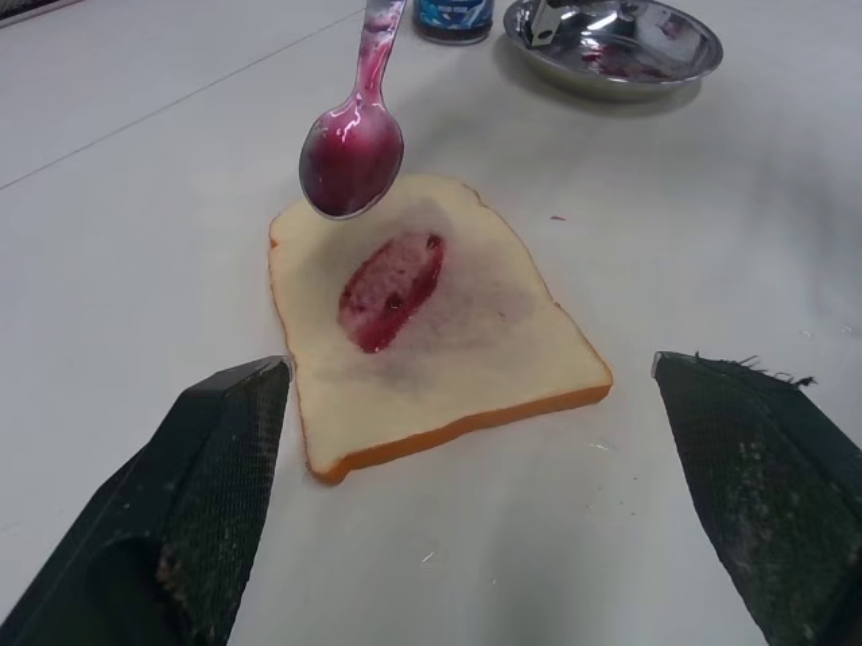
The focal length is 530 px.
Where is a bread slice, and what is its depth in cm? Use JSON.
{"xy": [428, 335], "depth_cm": 19.6}
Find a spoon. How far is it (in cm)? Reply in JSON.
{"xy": [352, 155], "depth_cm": 15.5}
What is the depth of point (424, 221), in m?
0.23
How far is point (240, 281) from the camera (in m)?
0.22
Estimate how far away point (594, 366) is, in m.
0.19
